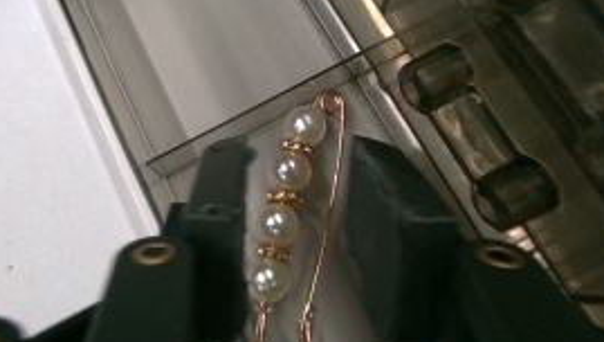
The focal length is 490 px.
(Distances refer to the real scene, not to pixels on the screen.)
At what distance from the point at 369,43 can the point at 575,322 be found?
0.109m

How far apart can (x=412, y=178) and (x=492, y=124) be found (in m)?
0.024

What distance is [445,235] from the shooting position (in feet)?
0.233

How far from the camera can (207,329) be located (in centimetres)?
7.7

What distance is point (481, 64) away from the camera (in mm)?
92

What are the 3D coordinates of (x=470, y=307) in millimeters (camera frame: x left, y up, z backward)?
(-21, -17, -64)

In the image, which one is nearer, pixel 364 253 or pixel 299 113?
pixel 364 253

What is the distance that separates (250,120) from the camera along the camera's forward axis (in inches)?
5.73

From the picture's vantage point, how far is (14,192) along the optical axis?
5.47 inches

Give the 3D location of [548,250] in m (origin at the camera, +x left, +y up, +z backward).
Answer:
(-0.048, -0.015, -0.102)

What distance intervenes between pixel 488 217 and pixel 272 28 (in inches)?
3.61

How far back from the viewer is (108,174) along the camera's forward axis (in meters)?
0.142

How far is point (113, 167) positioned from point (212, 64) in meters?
0.044

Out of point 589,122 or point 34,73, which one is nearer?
point 589,122

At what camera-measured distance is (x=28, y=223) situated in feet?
0.450

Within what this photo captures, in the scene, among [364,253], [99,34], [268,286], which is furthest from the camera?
[99,34]

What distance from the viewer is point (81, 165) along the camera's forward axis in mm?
142

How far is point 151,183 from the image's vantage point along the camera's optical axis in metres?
0.141

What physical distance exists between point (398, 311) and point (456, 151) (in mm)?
37

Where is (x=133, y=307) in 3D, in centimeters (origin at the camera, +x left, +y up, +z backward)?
(2.1, -1.7, -6.0)

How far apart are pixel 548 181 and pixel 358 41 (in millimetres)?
80

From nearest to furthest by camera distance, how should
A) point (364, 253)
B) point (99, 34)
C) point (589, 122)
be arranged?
1. point (589, 122)
2. point (364, 253)
3. point (99, 34)

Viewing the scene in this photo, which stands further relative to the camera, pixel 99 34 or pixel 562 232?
pixel 99 34
